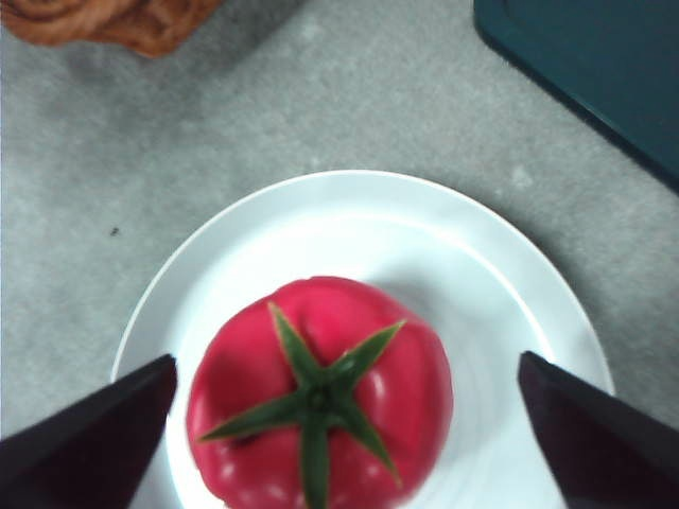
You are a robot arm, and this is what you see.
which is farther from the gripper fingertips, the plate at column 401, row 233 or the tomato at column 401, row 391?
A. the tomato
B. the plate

B.

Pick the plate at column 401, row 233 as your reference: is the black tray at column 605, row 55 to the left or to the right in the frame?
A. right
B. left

A.

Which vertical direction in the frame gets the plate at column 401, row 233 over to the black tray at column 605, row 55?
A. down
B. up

B.

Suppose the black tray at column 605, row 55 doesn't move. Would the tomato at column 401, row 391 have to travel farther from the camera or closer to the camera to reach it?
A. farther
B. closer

A.

